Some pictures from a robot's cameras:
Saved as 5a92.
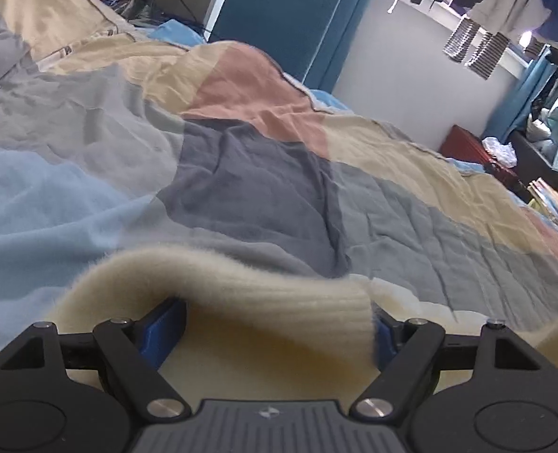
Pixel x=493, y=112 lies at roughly 79 inches from the camera.
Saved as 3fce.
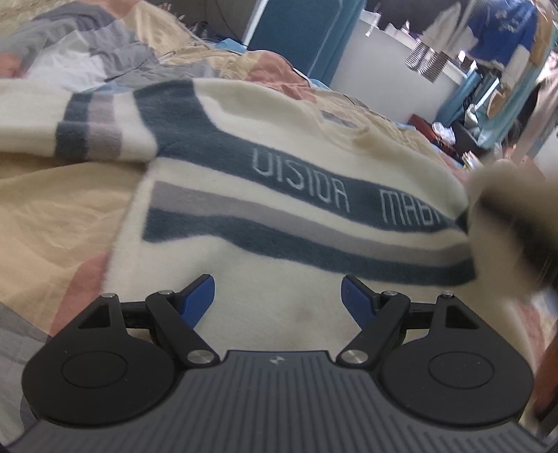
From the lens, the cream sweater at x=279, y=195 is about 10 inches away.
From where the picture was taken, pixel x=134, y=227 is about 7 inches away.
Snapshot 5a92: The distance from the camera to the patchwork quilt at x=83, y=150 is 9 inches.
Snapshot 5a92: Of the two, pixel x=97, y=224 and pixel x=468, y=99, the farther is pixel x=468, y=99.
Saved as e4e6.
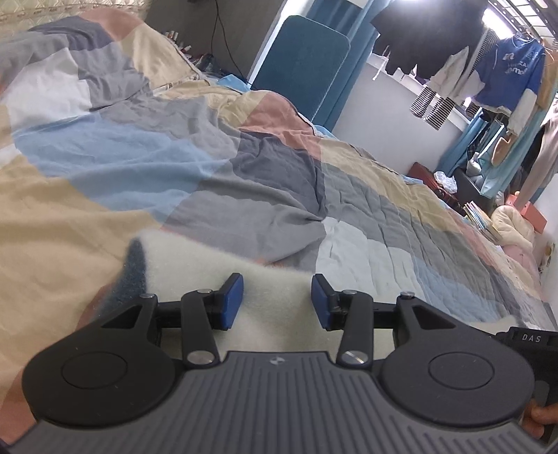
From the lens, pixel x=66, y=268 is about 5 inches away.
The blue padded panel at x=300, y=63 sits 45 inches from the camera.
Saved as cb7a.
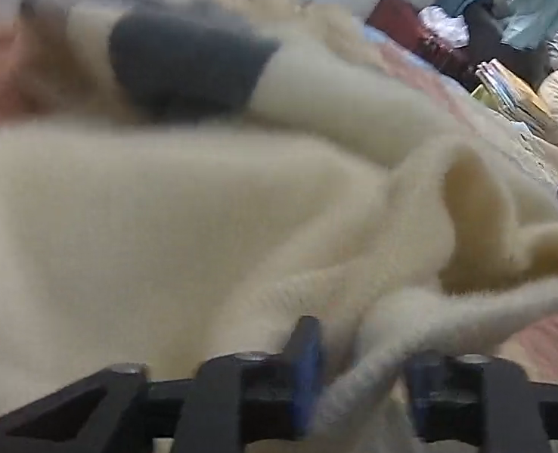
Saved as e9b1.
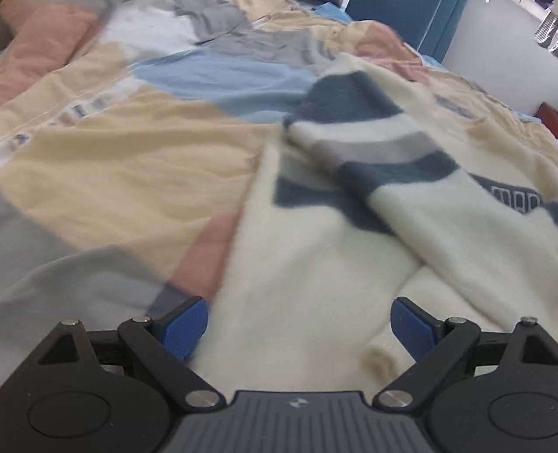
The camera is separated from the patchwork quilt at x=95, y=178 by 10 inches.
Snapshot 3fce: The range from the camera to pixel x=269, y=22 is 42 inches.
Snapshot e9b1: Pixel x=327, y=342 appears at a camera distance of 8 inches.
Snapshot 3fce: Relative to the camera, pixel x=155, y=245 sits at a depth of 7 inches.
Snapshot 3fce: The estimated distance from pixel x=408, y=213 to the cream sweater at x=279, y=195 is 8 inches.
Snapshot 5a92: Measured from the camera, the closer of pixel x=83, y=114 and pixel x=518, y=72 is pixel x=83, y=114.
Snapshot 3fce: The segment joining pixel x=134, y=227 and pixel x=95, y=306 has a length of 4 inches.
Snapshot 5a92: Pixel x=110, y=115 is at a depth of 11 inches.
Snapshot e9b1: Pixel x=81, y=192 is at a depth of 9 inches.
